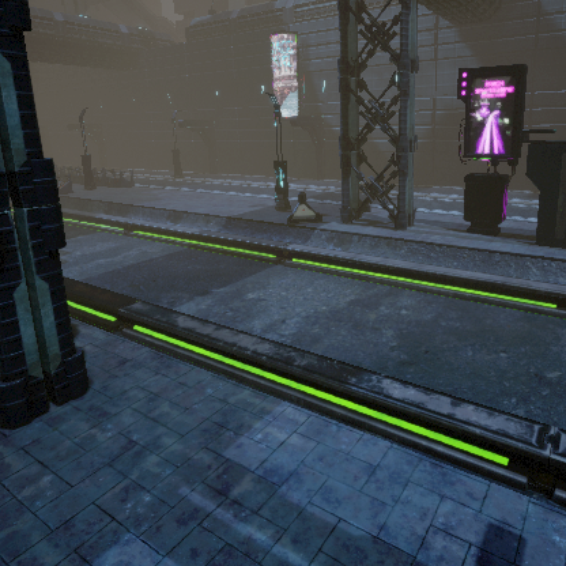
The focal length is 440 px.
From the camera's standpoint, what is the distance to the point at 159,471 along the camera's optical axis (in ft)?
19.4

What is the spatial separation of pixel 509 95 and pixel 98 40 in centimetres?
3910

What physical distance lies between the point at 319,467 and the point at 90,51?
149 ft

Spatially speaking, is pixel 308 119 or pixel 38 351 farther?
pixel 308 119

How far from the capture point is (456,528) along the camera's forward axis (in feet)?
15.4

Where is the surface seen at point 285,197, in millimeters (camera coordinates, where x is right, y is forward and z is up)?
(187, 21441, 4318)

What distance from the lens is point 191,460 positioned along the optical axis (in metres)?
6.02

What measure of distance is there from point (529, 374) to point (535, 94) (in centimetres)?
2140

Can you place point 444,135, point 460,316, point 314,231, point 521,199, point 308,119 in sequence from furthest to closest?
point 308,119
point 444,135
point 521,199
point 314,231
point 460,316

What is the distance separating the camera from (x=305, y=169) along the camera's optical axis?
35.1 metres

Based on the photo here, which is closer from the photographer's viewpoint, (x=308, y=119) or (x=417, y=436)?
(x=417, y=436)

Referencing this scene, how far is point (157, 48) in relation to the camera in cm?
4138

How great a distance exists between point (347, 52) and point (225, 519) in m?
16.3

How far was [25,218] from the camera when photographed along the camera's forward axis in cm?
638

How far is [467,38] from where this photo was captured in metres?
24.2

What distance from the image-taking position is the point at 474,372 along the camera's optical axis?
30.2ft

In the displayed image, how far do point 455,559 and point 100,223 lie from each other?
24.0m

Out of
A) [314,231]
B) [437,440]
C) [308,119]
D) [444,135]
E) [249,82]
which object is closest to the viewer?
[437,440]

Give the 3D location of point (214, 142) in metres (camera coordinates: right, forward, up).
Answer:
(-6.19, 40.00, 13.20)

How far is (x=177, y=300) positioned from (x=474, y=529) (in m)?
11.1

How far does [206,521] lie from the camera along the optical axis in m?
5.15

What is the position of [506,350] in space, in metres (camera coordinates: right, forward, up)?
(5.27, 9.90, -1.55)

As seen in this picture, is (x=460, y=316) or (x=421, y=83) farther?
(x=421, y=83)
